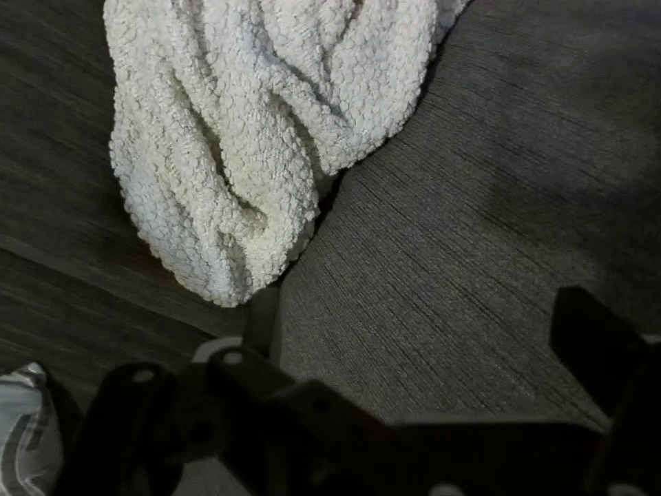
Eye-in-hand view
Which is the far one, pixel column 383, row 90 or pixel column 63, row 387? Return JSON.
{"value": "pixel column 63, row 387"}
Give the depth of pixel column 32, row 89 relative to the camera. Use inches. Round it. Return JSON.
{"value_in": 22}
Give me the depth of pixel column 282, row 43. Use inches. Round it. Return JSON.
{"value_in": 21}
Distance, pixel column 383, row 90 to pixel column 32, row 89? Use inches. Round it. Return JSON.
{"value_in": 15}
how much further is pixel column 425, row 138 than pixel column 525, row 402 from the cam
Use inches. Round it. Return JSON.
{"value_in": 5}
How far apart, point to point, are pixel column 525, row 402 and pixel column 512, row 110? Use inches. Round it. Return JSON.
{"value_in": 10}
Along the viewing direction, how far away is pixel column 512, row 110? Use inches. Round it. Return JSON.
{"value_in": 18}
